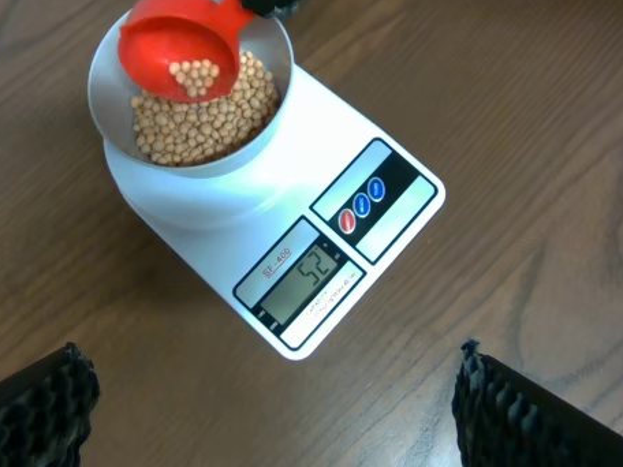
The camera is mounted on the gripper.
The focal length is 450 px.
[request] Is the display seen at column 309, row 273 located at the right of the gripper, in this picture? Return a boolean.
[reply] True
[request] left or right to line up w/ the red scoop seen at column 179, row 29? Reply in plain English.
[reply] Aligning the TCP with the red scoop seen at column 179, row 29 requires a shift to the left.
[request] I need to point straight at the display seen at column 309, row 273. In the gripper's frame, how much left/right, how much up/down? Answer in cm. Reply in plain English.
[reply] To line the gripper up with the display seen at column 309, row 273 in its own frame, it should move 2.0 cm to the right and 8.1 cm down.
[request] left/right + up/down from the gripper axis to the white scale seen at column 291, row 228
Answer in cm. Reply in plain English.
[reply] Aligning the claw with the white scale seen at column 291, row 228 in the tool frame takes 0.9 cm to the right and 5.8 cm down.
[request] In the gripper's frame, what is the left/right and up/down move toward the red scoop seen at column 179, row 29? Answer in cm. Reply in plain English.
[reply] In the gripper's own frame, pointing the fingers straight at the red scoop seen at column 179, row 29 calls for a shift of 5.0 cm to the left and 6.1 cm up.
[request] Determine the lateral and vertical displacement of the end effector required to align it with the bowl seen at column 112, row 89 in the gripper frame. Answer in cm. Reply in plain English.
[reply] The sideways and vertical offset from the gripper's axis to the bowl seen at column 112, row 89 is 10.0 cm to the left and 2.6 cm up.
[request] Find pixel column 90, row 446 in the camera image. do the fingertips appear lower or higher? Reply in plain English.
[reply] In the camera image, the fingertips appear higher than pixel column 90, row 446.
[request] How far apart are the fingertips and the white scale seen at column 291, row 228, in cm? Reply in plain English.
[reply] The gap from the gripper tips to the white scale seen at column 291, row 228 is around 19.4 cm.
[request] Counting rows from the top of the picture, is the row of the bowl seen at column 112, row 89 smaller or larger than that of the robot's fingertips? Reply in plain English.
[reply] The row number is smaller for the bowl seen at column 112, row 89.
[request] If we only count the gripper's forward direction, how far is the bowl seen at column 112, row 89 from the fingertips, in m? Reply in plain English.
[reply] Along where the gripper points, the separation between its tips and the bowl seen at column 112, row 89 is 0.205 m.
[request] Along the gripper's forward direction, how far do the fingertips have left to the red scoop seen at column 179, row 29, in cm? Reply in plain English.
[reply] Along where the gripper points, the separation between its tips and the red scoop seen at column 179, row 29 is 17.5 cm.
